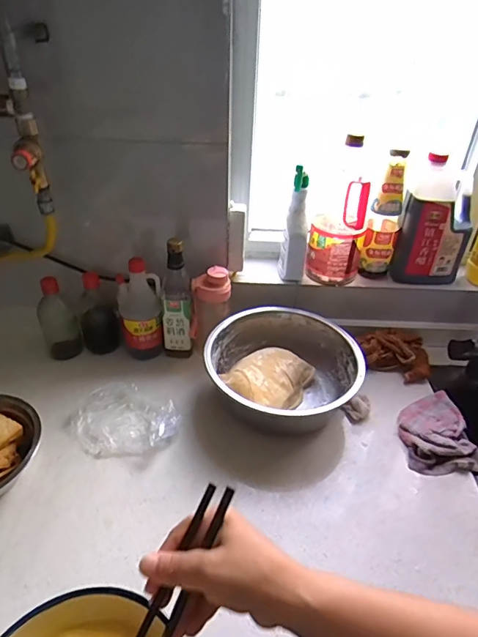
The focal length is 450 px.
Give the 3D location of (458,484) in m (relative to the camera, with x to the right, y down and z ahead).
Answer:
(0.382, 0.289, 0.776)

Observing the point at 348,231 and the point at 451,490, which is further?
the point at 348,231

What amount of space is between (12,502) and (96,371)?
1.095 ft

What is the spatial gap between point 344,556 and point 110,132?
0.908m

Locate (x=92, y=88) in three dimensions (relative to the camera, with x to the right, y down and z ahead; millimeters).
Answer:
(-288, -453, 879)

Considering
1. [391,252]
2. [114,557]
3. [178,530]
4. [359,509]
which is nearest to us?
[178,530]

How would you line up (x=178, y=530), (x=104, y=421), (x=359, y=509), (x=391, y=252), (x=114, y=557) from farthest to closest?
(x=391, y=252) → (x=104, y=421) → (x=359, y=509) → (x=114, y=557) → (x=178, y=530)

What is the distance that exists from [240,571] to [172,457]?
0.487m

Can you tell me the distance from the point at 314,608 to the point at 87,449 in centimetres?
57.7

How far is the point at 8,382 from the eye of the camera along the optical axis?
94.8 centimetres

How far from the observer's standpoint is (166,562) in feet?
1.095

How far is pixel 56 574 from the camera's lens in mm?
619

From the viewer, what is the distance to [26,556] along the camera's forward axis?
0.640 m

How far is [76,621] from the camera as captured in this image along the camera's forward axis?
0.396 meters

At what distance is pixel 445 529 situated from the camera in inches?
28.13

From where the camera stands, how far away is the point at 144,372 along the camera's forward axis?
3.235ft

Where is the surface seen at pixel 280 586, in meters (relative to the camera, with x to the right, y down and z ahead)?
(0.030, 0.192, 0.318)

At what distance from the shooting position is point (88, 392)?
909 mm

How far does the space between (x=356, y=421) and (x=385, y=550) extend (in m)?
0.250

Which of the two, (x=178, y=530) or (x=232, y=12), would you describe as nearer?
(x=178, y=530)

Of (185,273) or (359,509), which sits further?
(185,273)

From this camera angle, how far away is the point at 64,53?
0.833 metres

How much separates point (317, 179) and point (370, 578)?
71.9cm
